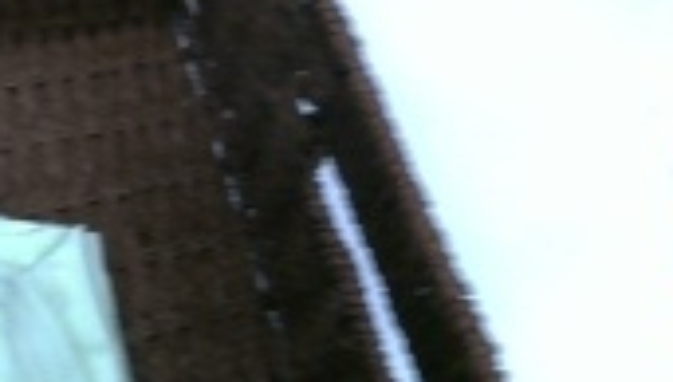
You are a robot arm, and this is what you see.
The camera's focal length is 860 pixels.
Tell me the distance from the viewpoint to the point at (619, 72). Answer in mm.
377 mm
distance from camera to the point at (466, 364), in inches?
6.9 in
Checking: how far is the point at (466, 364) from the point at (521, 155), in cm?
18.1 cm
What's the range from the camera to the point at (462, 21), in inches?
14.5 in
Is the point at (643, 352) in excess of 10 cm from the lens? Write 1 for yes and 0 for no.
1
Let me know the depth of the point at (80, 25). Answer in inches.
12.6 in
